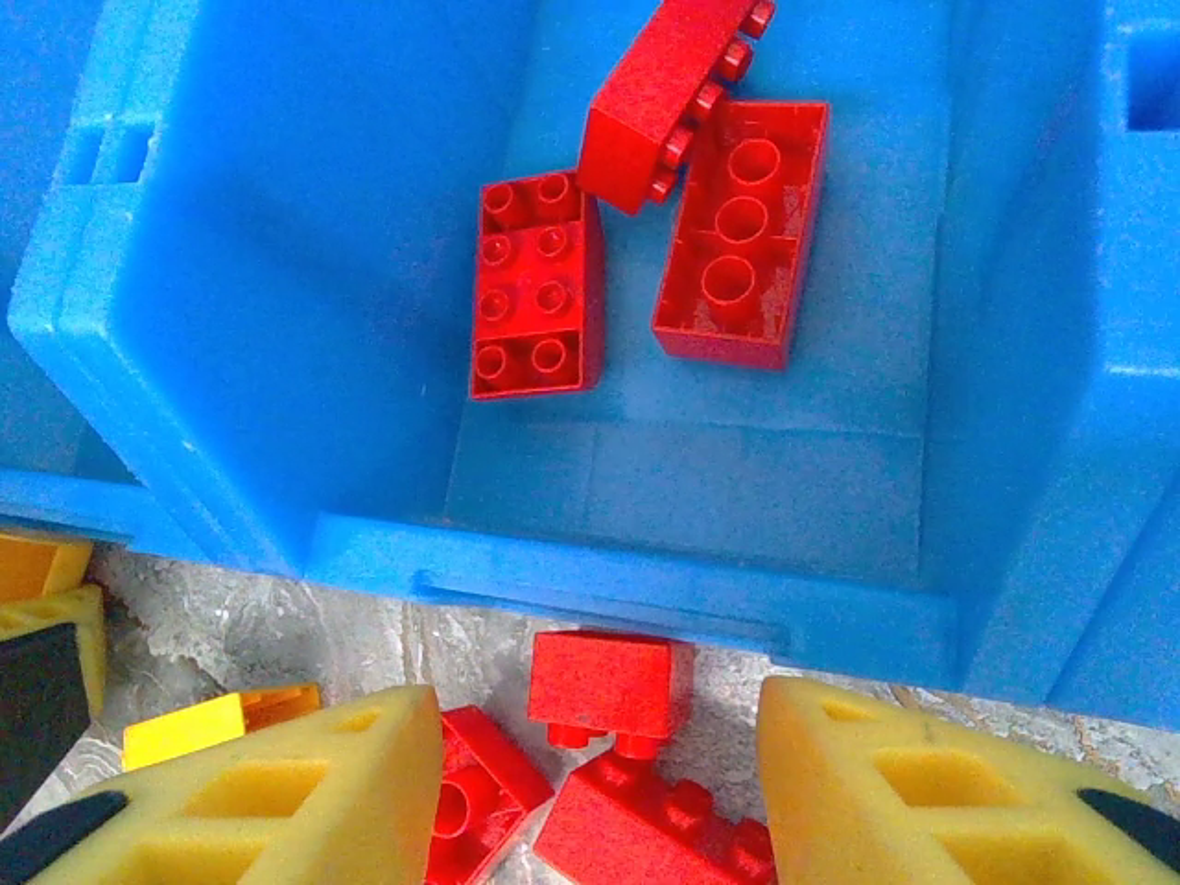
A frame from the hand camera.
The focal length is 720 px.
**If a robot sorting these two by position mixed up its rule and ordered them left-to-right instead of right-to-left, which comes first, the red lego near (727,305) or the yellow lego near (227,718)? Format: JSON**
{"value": "the yellow lego"}

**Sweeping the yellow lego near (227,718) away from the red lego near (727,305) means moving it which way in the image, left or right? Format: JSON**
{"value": "left"}

